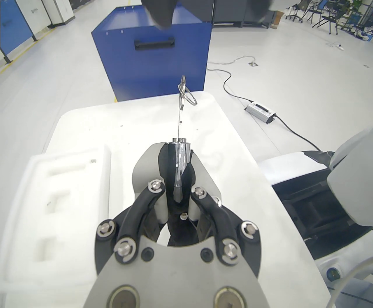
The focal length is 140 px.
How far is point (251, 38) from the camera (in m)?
2.794
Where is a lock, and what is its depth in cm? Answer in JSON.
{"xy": [180, 158], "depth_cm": 10.5}
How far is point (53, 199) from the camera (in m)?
0.292
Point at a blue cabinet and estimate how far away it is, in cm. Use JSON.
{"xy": [150, 61], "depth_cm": 51.5}
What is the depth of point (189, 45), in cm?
49.1
